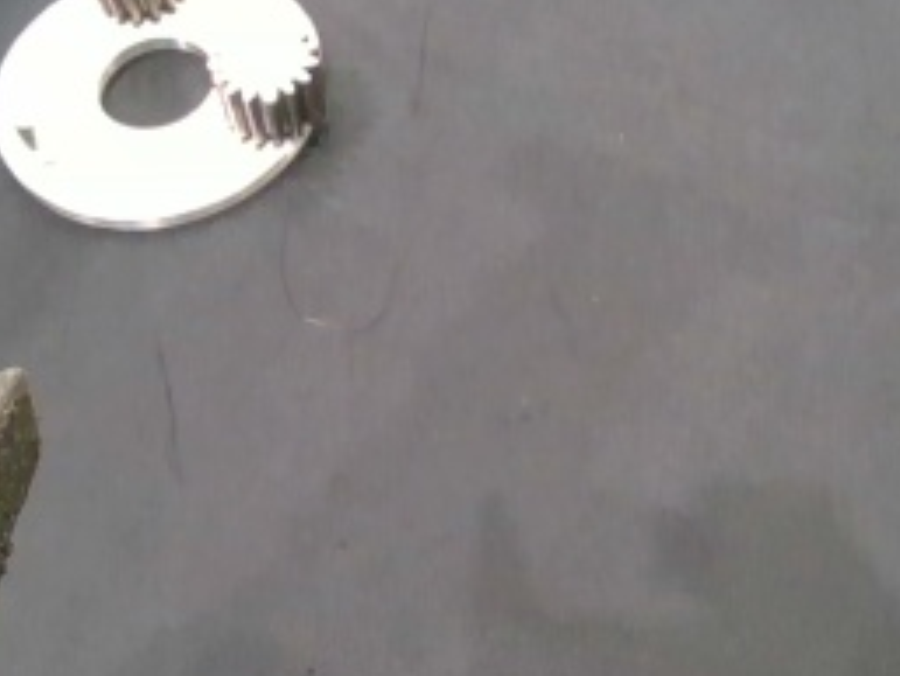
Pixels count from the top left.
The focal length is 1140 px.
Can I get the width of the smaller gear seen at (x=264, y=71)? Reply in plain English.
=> The smaller gear seen at (x=264, y=71) measures 3.7 centimeters across.
